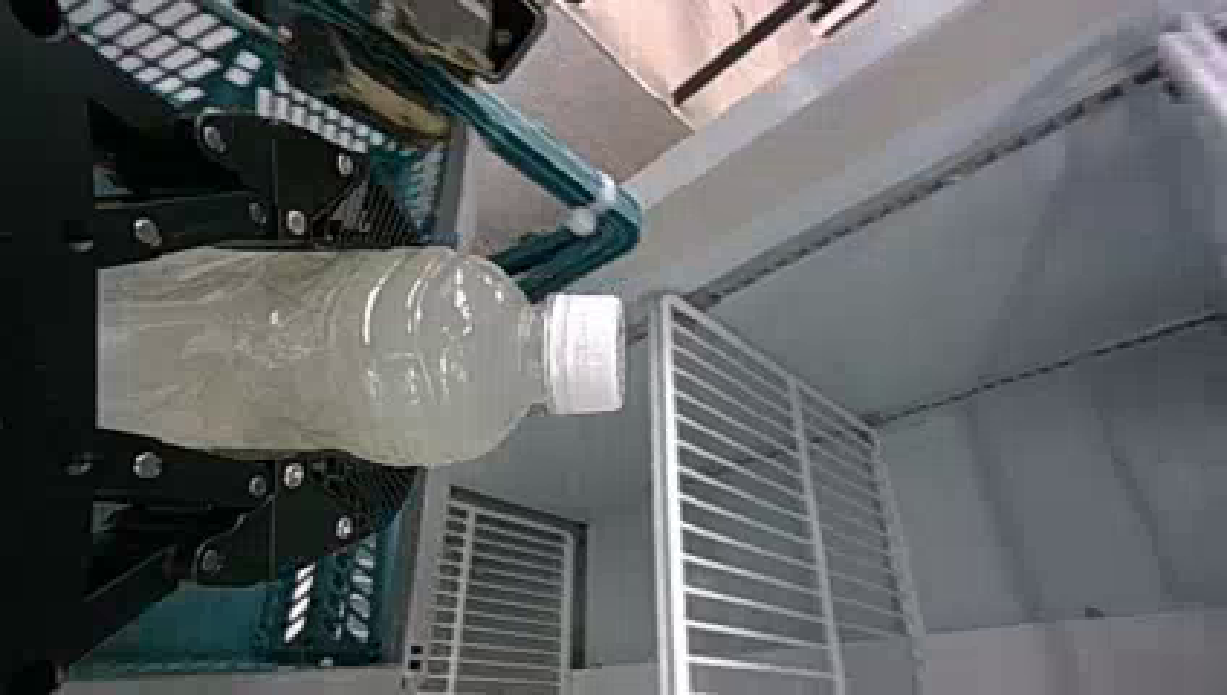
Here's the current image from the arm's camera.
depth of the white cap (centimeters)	16
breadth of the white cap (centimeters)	2
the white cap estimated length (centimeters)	3
